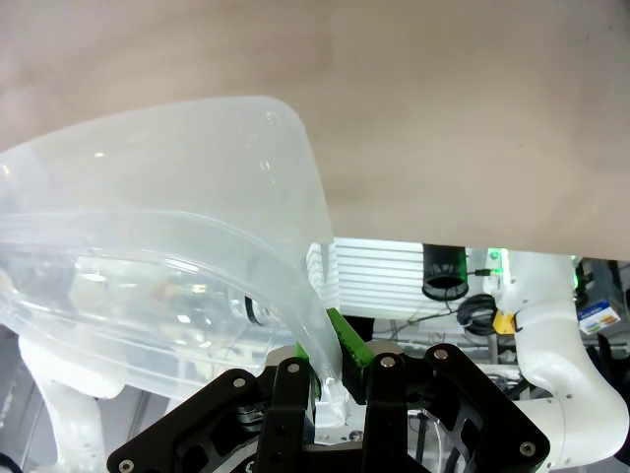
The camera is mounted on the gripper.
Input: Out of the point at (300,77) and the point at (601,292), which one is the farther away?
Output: The point at (601,292).
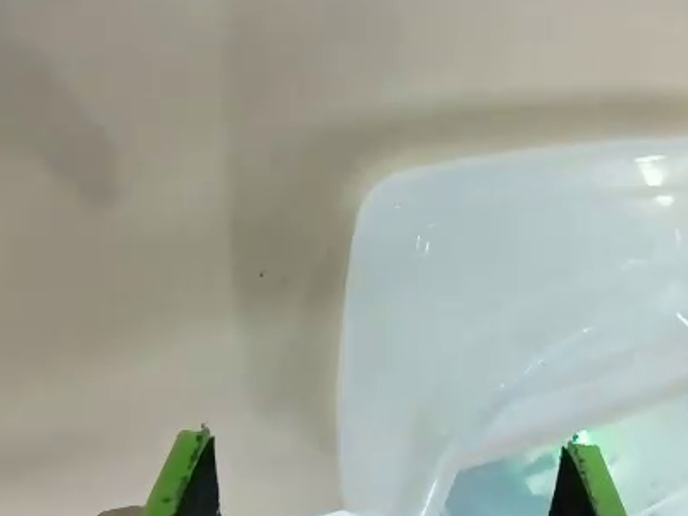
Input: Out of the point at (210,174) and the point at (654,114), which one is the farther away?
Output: The point at (654,114).
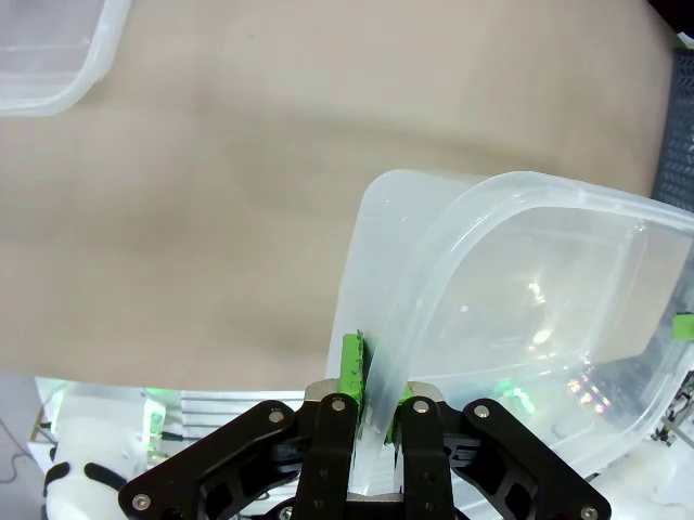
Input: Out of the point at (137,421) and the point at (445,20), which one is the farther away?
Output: The point at (137,421).
